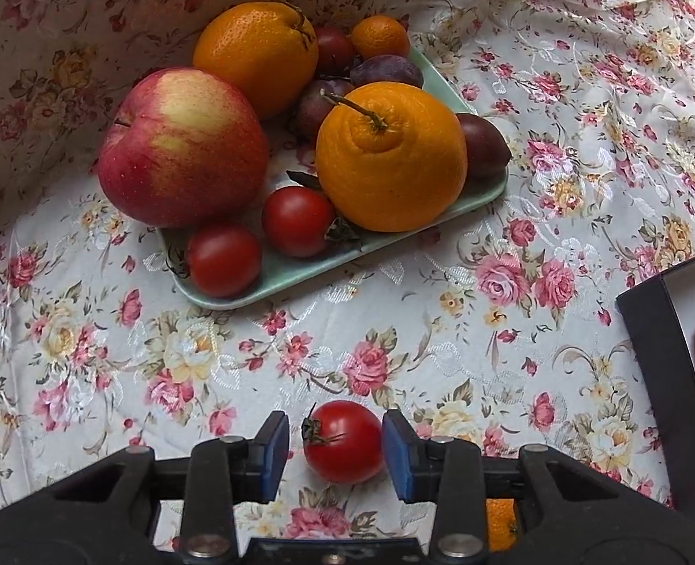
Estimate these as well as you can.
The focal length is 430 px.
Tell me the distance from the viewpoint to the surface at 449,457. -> Roughly 8.4 cm
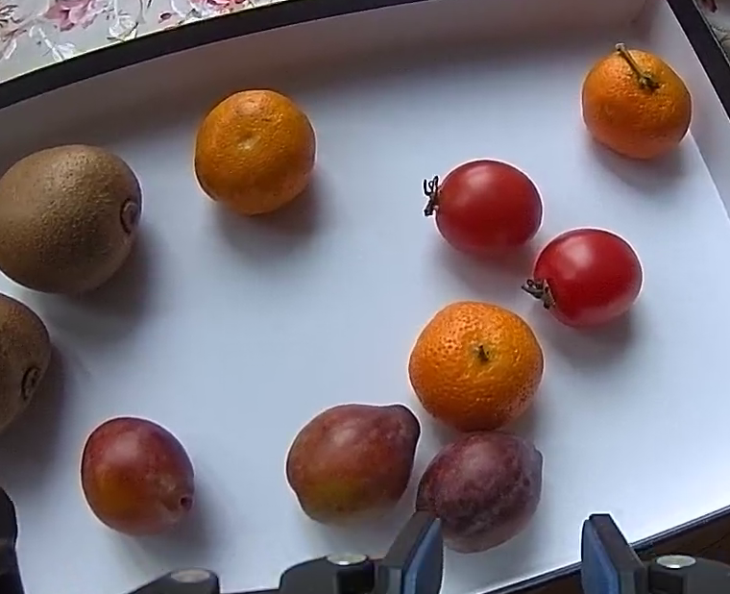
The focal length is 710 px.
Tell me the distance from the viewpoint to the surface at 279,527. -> Roughly 21.8 cm
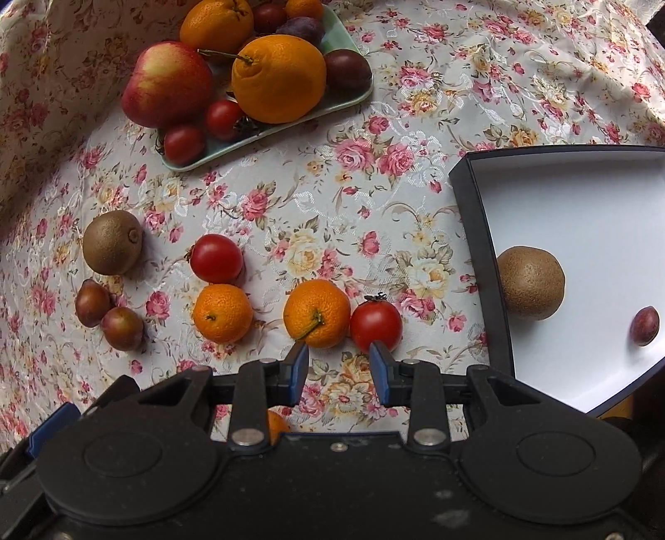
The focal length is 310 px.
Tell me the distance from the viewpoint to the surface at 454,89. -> Roughly 21.2 cm
